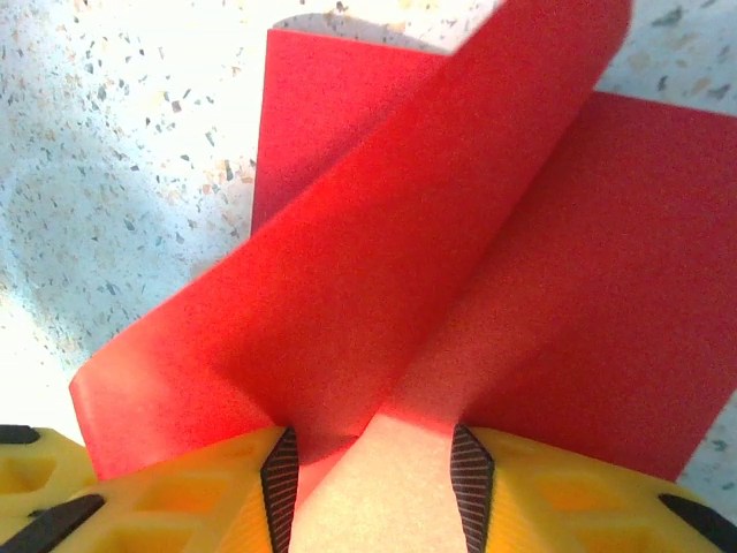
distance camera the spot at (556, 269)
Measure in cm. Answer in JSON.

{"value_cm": 7.2}

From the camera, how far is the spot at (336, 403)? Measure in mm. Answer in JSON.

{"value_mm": 93}

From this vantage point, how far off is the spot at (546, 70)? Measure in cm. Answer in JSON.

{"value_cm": 6.3}

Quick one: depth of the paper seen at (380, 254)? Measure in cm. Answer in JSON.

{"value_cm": 7.9}

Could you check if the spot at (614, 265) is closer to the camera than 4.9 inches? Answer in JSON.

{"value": true}

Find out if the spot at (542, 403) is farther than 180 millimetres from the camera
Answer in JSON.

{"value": false}

